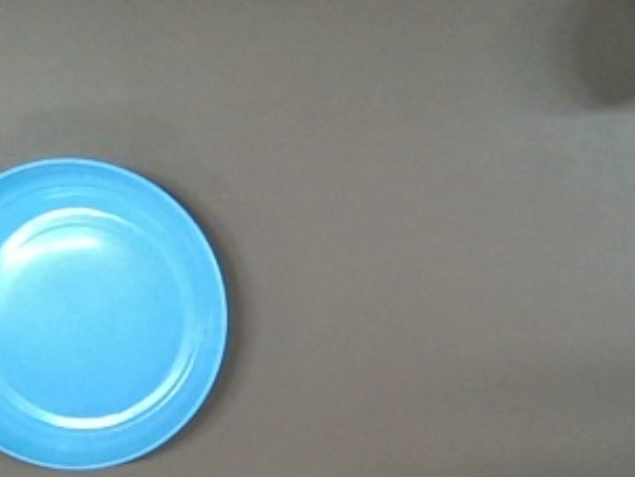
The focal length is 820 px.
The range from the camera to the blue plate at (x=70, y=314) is 525 millimeters.
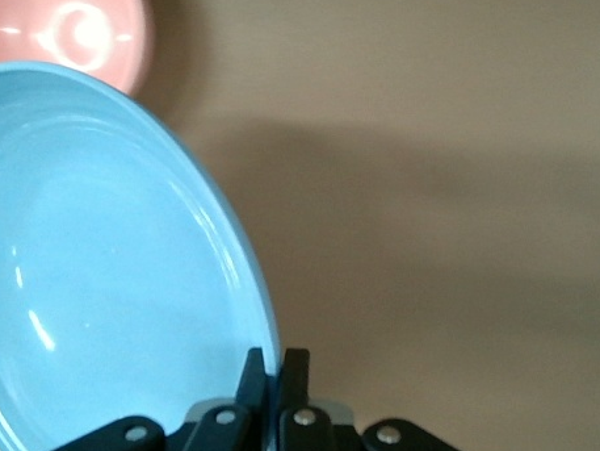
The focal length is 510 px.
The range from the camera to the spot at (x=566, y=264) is 331 millimeters.
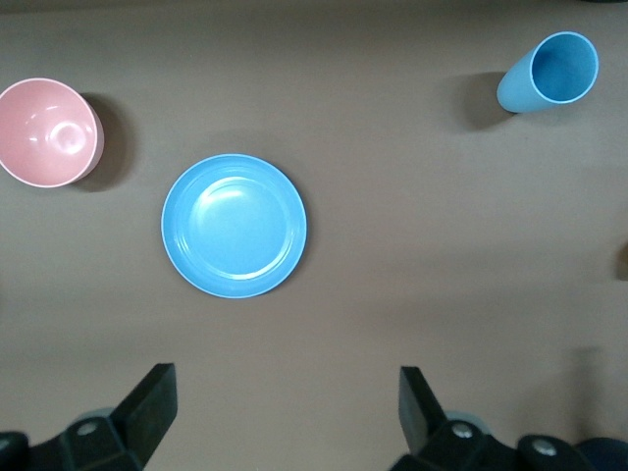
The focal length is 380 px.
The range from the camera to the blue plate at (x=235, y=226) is 540 millimeters.
